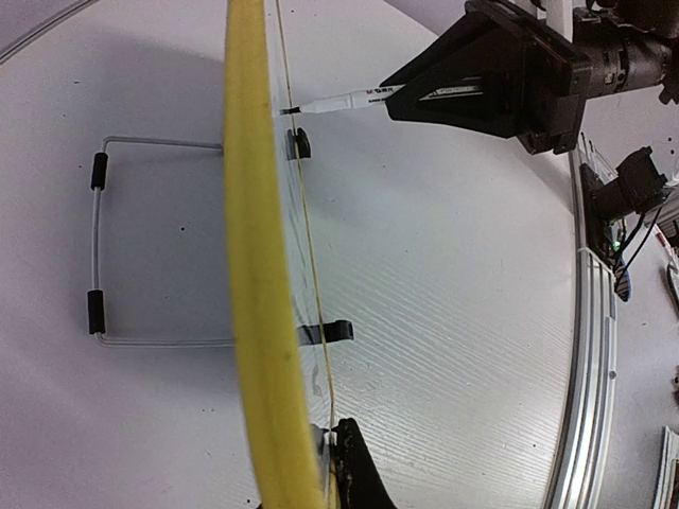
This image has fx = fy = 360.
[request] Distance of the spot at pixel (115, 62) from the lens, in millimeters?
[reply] 270 mm
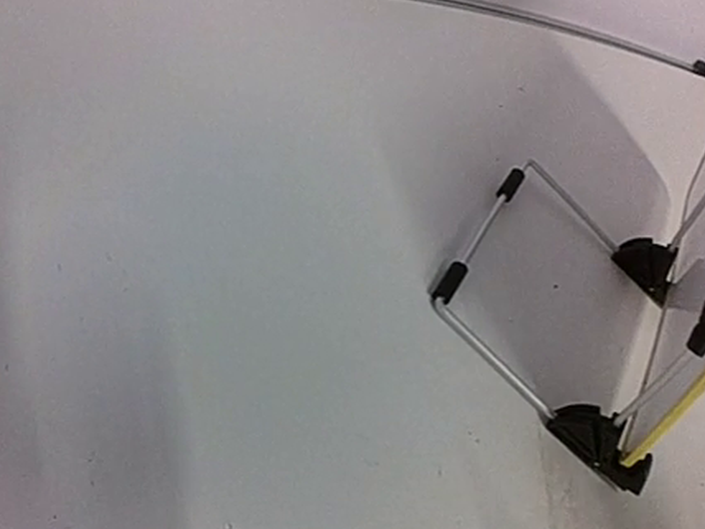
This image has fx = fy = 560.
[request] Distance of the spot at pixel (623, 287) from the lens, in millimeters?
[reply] 381 mm
